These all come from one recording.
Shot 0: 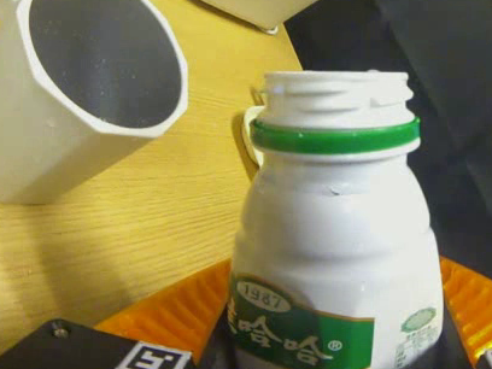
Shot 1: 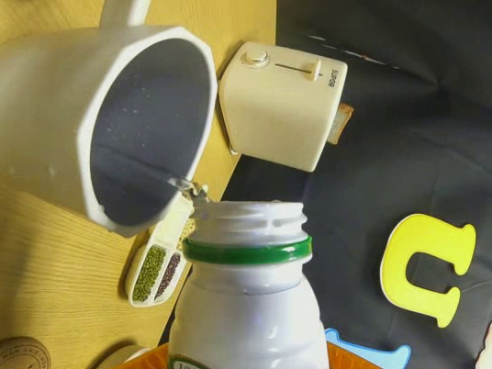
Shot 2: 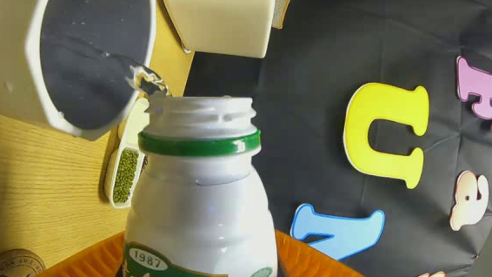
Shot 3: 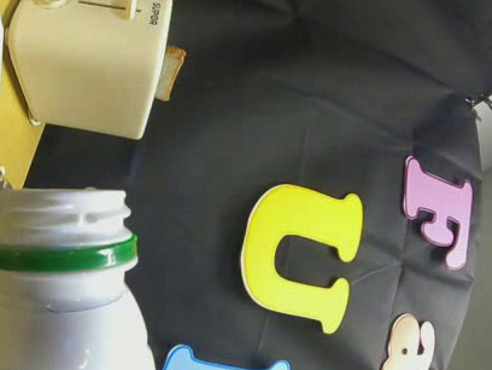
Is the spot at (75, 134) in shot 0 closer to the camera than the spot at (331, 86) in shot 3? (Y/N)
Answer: Y
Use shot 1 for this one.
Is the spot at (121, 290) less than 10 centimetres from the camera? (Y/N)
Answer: N
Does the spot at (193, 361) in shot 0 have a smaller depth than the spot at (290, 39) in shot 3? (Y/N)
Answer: Y
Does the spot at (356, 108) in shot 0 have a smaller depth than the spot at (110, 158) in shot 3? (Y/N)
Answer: Y
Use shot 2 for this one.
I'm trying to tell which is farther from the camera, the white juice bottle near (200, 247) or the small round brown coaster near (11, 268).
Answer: the small round brown coaster
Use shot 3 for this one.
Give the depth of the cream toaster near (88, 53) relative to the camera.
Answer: about 38.4 centimetres
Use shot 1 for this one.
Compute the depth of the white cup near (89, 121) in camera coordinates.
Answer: about 7.5 centimetres
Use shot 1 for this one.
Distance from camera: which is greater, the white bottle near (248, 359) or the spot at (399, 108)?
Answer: the spot at (399, 108)
